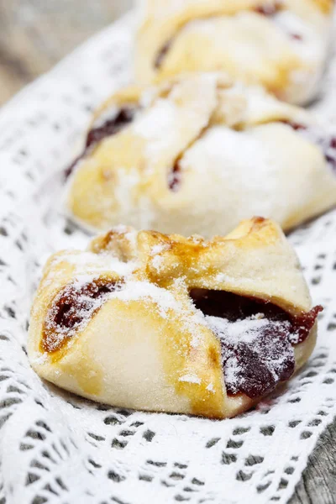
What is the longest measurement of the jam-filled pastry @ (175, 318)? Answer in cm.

about 8.0 cm

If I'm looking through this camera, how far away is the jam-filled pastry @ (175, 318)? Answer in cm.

about 26.9 cm

